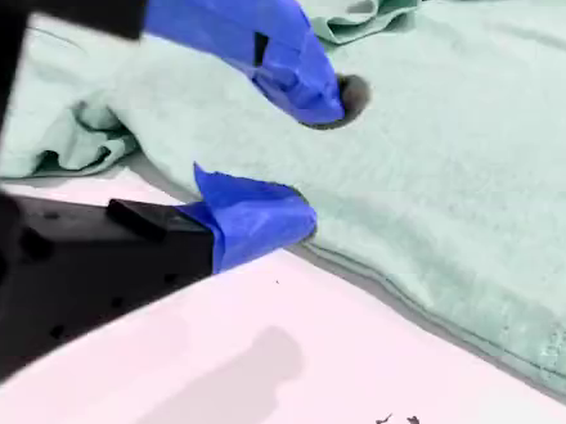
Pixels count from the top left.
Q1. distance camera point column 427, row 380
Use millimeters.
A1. about 103 mm

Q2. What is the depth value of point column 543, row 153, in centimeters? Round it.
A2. about 14 cm

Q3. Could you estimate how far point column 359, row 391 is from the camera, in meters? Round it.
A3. about 0.10 m

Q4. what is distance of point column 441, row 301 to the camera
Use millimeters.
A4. about 113 mm

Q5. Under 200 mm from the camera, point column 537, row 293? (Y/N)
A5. Y

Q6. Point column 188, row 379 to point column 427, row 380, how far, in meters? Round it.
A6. about 0.05 m

